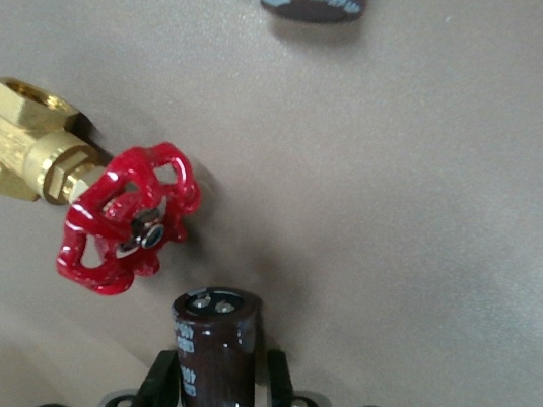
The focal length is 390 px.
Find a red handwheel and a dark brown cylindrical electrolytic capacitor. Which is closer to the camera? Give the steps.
Red handwheel: at (95, 210), depth ≈ 10.0 cm
Dark brown cylindrical electrolytic capacitor: at (216, 377), depth ≈ 13.2 cm
Compare the depths: 10.0 < 13.2
Closer to the camera: red handwheel
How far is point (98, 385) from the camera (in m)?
0.17
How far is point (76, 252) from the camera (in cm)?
10.3
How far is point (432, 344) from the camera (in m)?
0.15
